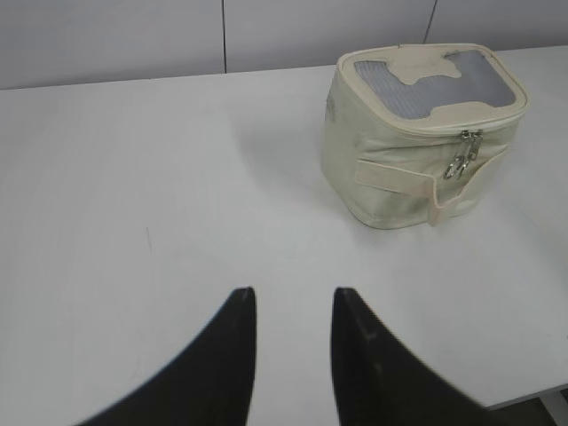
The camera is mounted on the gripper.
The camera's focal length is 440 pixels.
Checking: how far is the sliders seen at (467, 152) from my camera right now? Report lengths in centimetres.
40.9

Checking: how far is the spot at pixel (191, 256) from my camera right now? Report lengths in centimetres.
44.3

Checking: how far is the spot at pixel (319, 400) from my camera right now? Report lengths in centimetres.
34.6

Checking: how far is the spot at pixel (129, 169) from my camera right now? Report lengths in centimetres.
53.4

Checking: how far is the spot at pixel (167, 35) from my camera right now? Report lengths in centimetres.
67.3

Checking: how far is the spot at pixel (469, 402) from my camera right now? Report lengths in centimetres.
6.9

